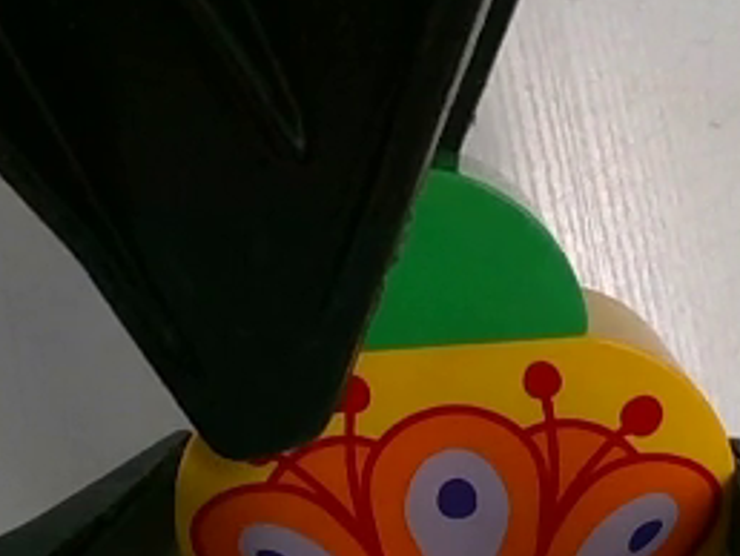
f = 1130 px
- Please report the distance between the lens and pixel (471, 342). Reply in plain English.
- Somewhere near 119 mm.
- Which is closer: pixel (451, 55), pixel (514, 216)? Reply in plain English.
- Pixel (451, 55) is nearer the lens.
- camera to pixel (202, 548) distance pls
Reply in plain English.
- About 127 mm from the camera.
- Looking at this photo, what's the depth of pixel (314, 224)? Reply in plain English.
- I'd say 101 mm.
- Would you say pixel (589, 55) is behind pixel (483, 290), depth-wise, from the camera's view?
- Yes
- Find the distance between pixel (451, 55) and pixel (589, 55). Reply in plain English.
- They're about 237 mm apart.
